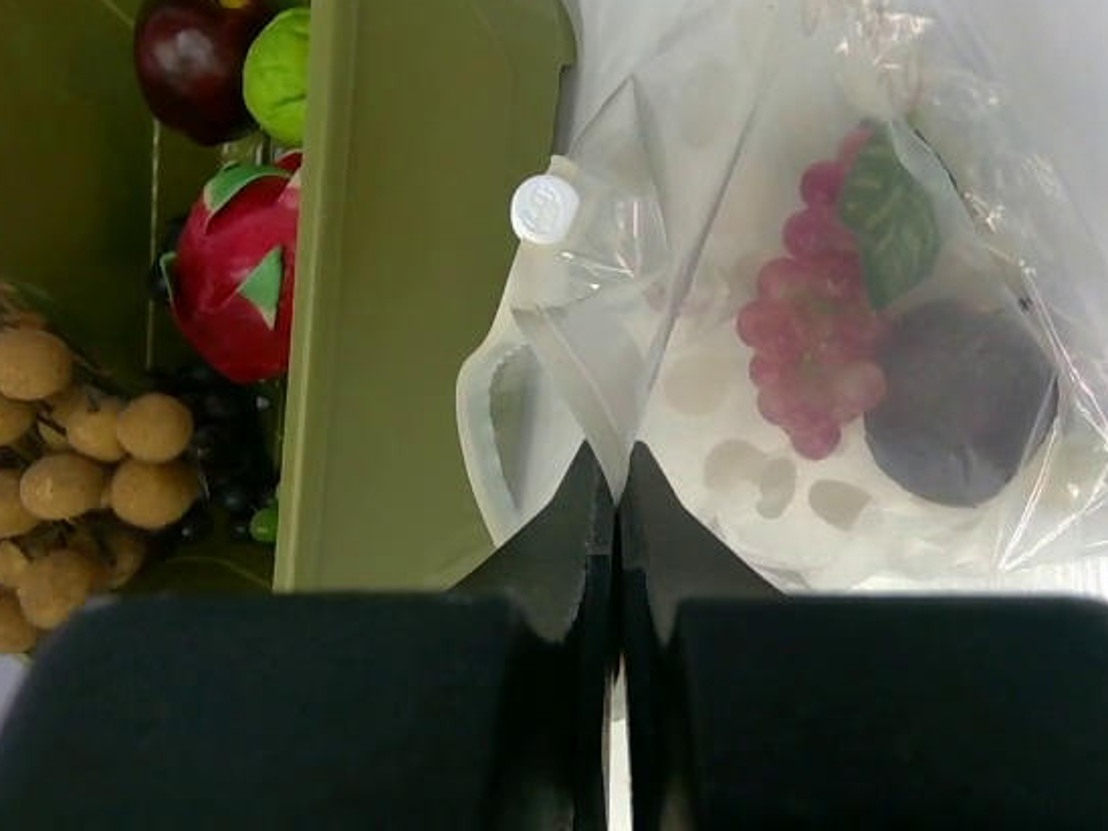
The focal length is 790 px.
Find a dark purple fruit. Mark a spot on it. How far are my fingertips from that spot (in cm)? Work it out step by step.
Where the fingertips would meet: at (616, 458), depth: about 14.9 cm
Dark purple fruit: at (961, 398), depth: about 29.4 cm
Forward = object depth - fingertip depth = 29.4 - 14.9 = 14.5 cm
Right of the fingertips: about 12.7 cm
Down from the fingertips: about -0.3 cm
Total distance = sqrt(forward^2 + right^2 + down^2) = sqrt(14.5^2 + 12.7^2 + (-0.3)^2) = 19.3 cm
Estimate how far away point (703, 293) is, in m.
0.336
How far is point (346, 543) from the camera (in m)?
0.282
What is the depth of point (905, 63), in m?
0.299
